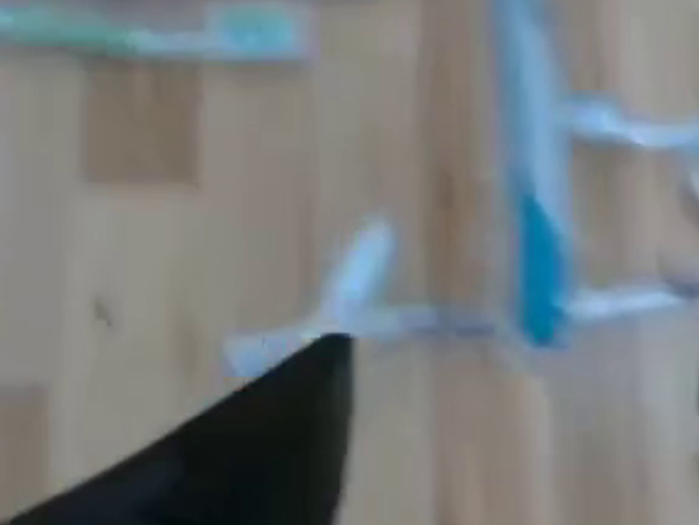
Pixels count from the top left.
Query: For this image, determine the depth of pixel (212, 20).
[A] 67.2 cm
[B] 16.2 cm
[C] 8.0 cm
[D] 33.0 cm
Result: [D] 33.0 cm
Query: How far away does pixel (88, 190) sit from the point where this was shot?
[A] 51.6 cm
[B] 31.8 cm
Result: [B] 31.8 cm
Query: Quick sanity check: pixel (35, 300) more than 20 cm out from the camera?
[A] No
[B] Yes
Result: [B] Yes
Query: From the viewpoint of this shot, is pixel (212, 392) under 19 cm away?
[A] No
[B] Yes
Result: [A] No
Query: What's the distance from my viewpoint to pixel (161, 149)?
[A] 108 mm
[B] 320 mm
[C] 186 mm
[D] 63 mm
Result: [B] 320 mm
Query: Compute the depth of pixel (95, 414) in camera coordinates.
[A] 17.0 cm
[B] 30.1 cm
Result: [B] 30.1 cm
